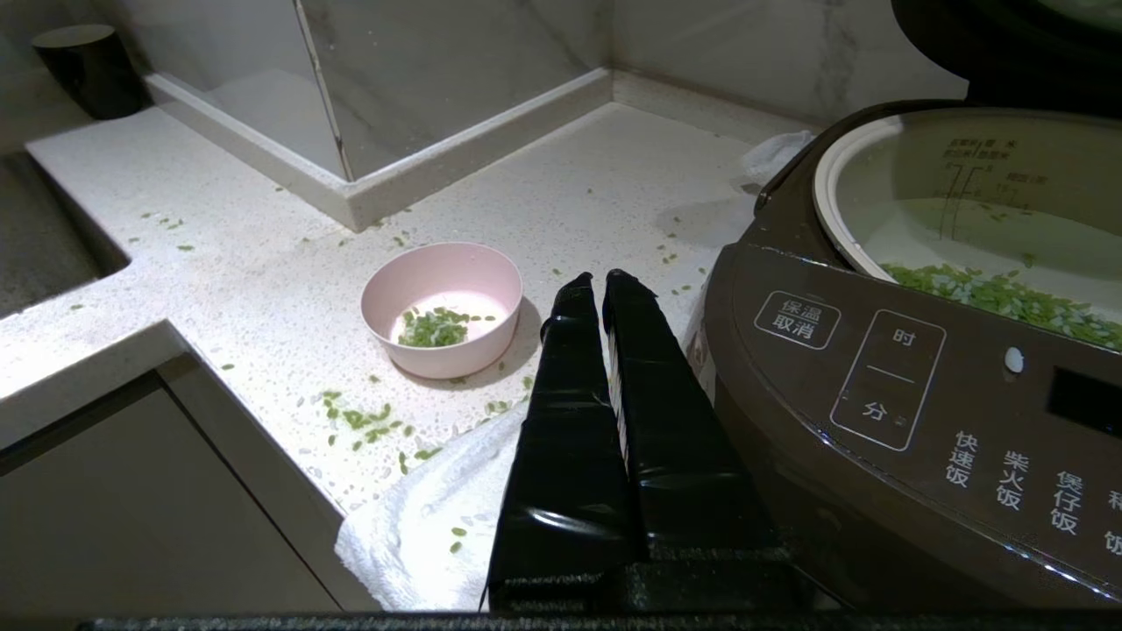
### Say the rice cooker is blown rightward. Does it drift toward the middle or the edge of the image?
the edge

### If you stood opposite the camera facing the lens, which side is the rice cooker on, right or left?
left

